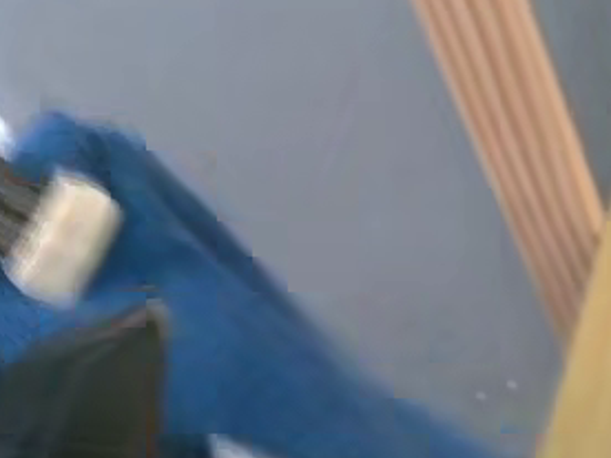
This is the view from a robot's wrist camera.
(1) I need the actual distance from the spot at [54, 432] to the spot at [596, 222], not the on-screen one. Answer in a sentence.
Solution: In the real scene, the spot at [54, 432] and the spot at [596, 222] are separated by 309 millimetres, point to point.
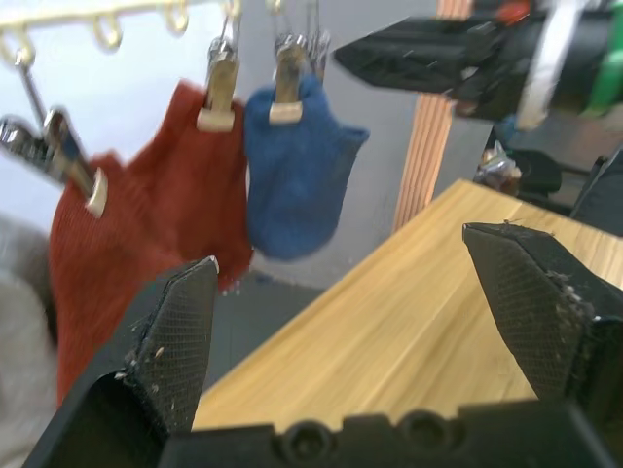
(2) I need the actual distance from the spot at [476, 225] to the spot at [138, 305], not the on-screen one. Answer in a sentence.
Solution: In the real scene, the spot at [476, 225] and the spot at [138, 305] are separated by 87 millimetres, point to point.
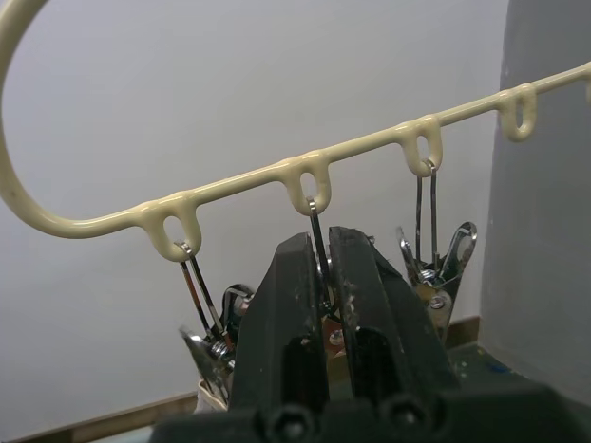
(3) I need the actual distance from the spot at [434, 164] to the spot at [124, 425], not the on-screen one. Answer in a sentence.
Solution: In the real scene, the spot at [434, 164] and the spot at [124, 425] are separated by 960 millimetres, point to point.
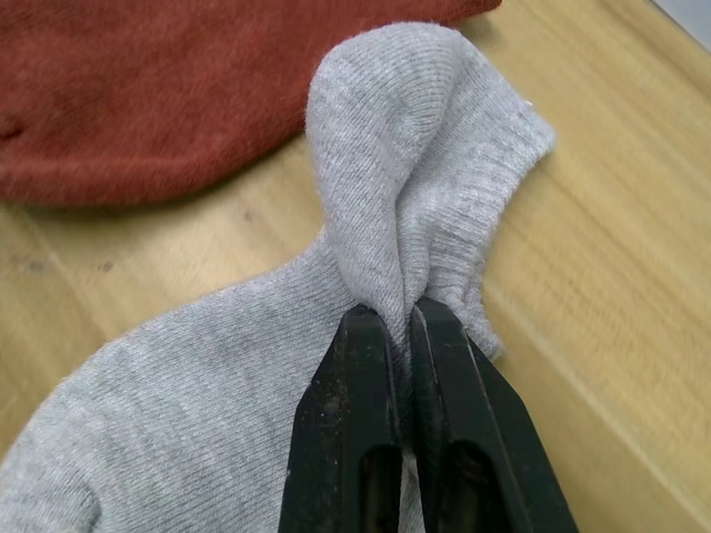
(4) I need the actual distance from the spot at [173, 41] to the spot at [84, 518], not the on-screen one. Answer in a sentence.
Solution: In the real scene, the spot at [173, 41] and the spot at [84, 518] are separated by 117 millimetres, point to point.
